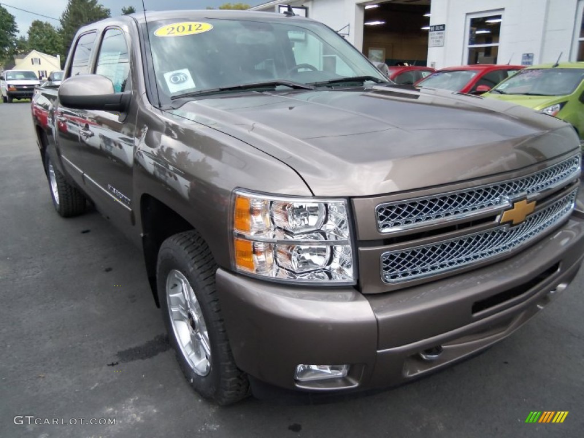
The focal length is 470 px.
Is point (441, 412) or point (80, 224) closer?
point (441, 412)

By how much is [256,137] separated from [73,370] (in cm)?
177

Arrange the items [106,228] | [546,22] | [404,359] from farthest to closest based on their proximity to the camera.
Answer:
[546,22] > [106,228] > [404,359]

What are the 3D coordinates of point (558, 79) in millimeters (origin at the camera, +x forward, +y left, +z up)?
(7527, -4244, 2224)

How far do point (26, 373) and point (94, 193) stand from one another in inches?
56.8

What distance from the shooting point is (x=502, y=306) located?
1.96 meters

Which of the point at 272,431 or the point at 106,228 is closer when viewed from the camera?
the point at 272,431

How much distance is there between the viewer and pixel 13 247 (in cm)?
463

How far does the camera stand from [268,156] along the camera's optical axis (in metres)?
1.82

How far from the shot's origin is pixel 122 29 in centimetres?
317

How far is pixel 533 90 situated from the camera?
760 cm

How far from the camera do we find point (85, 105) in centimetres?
273

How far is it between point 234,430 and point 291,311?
3.05 ft

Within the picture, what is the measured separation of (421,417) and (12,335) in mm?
2556

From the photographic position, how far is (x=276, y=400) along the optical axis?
1.90 metres

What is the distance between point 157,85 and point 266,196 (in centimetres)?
139

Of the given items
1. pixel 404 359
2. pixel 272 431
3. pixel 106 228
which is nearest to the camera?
pixel 404 359

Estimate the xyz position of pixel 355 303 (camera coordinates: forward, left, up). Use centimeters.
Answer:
(167, -22, -30)

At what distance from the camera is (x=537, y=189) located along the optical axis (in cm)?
212

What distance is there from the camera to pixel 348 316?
1638 millimetres

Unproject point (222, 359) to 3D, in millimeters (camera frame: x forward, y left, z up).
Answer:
(2018, 296, -599)

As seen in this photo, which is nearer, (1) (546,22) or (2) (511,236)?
(2) (511,236)

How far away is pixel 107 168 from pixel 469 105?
7.48ft
